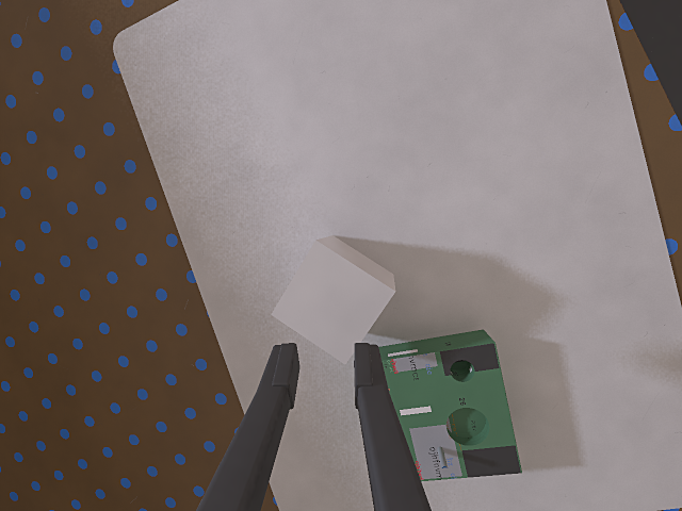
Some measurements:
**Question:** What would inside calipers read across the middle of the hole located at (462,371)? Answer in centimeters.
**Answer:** 1.5 centimetres

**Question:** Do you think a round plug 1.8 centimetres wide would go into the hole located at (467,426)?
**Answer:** yep

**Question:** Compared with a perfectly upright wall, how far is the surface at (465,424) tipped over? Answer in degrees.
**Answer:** 90 degrees

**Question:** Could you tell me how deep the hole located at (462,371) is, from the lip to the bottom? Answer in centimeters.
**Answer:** 1.6 centimetres

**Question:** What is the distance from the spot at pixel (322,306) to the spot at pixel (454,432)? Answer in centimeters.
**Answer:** 13.8 centimetres

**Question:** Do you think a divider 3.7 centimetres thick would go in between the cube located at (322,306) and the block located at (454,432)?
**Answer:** nope

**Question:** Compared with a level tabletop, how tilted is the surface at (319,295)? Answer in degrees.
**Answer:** 0 degrees

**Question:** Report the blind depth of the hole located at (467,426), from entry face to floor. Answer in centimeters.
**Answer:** 0.7 centimetres

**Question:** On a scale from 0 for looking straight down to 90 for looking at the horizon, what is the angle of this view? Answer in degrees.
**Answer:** 11 degrees

